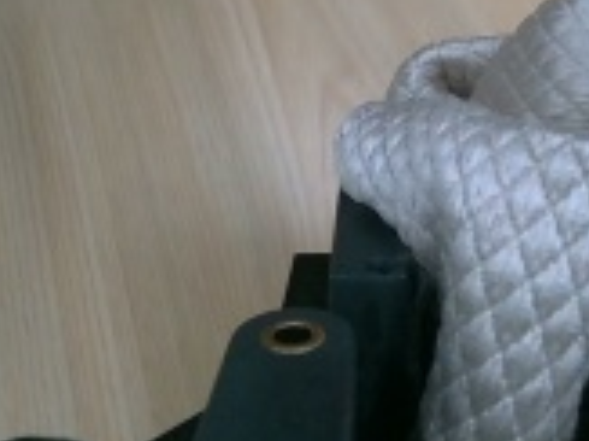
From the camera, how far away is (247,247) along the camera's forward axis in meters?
0.185

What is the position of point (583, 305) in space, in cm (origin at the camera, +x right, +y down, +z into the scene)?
(2.6, 0.8, 7.0)

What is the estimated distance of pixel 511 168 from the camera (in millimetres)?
72

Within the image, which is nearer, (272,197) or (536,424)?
(536,424)

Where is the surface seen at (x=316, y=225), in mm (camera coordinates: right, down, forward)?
(6, 1, 189)

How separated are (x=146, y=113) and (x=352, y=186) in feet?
0.420

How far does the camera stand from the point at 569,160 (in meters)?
0.070

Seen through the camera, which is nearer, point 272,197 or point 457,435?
point 457,435

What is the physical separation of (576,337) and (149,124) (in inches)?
5.95

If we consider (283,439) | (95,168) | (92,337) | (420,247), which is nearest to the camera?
(283,439)

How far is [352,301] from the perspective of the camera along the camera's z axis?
7.8 cm

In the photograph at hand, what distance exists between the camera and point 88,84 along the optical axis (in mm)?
210

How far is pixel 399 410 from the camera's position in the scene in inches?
3.20

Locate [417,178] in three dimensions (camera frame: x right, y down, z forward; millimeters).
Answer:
(12, -4, 78)

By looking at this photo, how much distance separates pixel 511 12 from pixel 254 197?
10.2cm

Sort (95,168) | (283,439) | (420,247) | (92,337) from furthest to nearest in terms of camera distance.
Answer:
(95,168)
(92,337)
(420,247)
(283,439)

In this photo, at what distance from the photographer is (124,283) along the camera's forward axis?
0.591ft

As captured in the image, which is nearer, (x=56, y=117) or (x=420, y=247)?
(x=420, y=247)

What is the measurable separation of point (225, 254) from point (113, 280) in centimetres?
2.5

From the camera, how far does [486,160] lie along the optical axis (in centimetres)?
7.3

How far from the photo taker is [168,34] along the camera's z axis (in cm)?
22.1

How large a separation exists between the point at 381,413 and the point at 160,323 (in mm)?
101

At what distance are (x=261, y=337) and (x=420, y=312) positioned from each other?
0.019m
